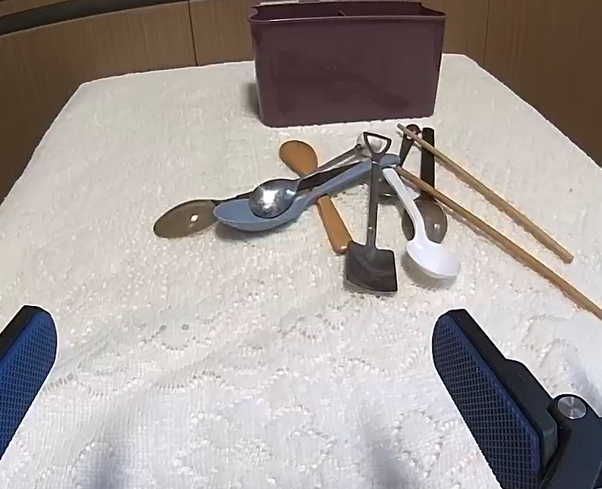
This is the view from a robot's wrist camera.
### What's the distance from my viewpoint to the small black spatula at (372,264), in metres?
0.272 m

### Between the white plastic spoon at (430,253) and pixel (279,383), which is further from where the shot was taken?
the white plastic spoon at (430,253)

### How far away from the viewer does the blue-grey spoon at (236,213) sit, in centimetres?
29.0 cm

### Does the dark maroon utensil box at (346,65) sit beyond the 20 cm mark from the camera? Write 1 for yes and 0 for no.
1

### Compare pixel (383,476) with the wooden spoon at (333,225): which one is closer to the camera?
pixel (383,476)

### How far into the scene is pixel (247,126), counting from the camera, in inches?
16.5 in

